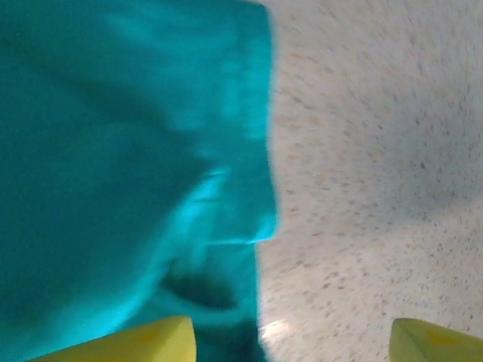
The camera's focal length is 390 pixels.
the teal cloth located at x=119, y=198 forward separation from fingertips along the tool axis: 8 cm
